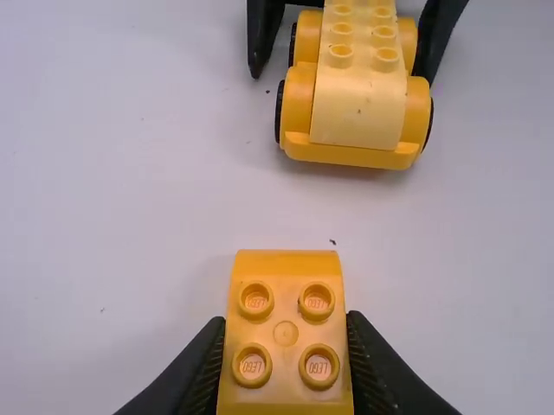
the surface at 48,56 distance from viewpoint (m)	0.193
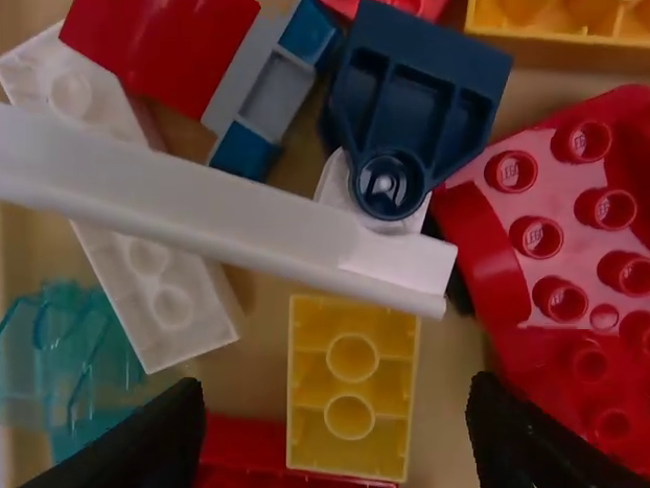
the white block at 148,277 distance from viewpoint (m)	0.115
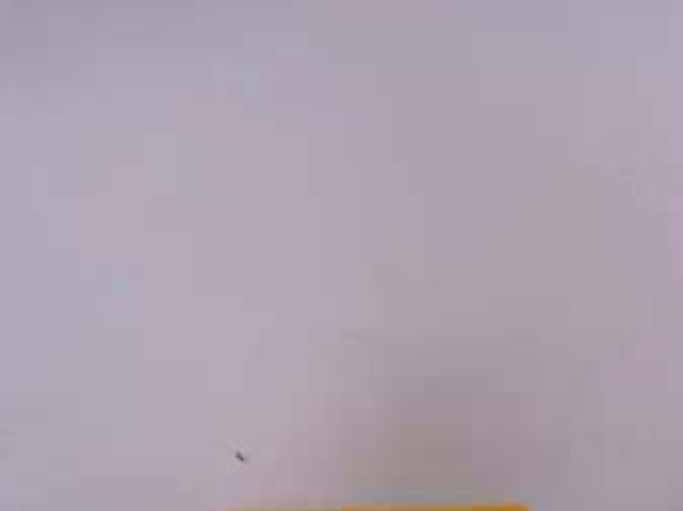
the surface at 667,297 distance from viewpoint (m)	0.196
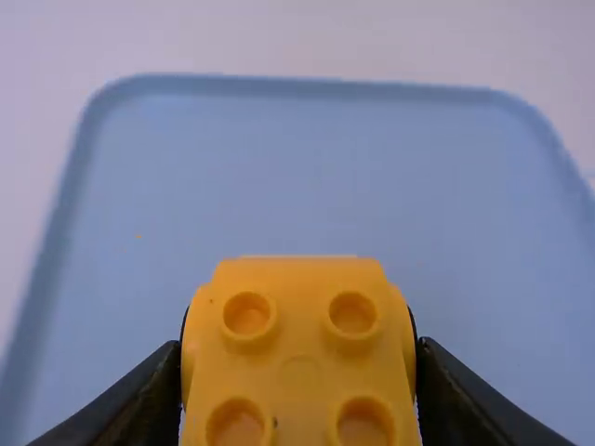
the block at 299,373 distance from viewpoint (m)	0.075
